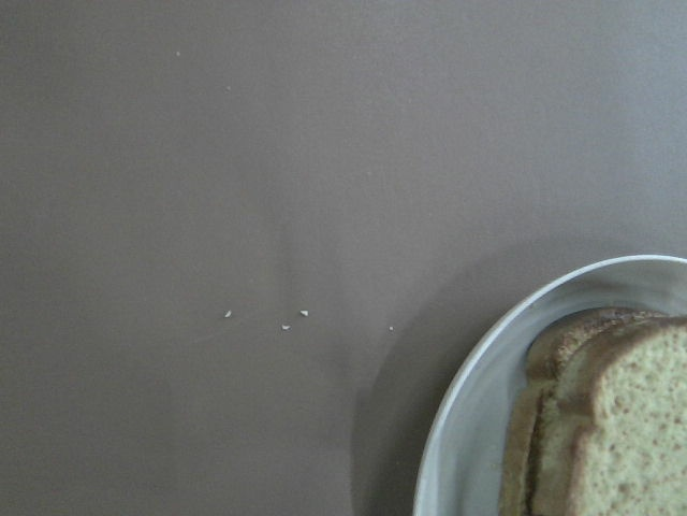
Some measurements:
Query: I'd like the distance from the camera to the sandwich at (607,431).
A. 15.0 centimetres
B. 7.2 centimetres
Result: A
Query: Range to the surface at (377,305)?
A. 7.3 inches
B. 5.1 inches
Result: A
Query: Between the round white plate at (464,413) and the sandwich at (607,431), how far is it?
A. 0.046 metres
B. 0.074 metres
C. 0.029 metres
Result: A
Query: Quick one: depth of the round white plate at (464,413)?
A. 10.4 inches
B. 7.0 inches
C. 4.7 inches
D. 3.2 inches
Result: B
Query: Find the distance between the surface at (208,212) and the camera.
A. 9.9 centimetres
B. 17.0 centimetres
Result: B
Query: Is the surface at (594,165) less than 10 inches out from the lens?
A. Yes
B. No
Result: A
